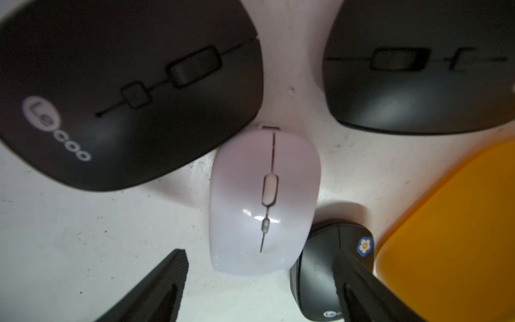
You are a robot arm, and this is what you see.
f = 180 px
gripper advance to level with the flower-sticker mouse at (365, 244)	21 millimetres
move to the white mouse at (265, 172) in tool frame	right 3 millimetres; up 46 millimetres; forward 8 millimetres
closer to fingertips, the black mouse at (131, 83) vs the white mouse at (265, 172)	the white mouse
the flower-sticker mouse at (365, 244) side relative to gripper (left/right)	right
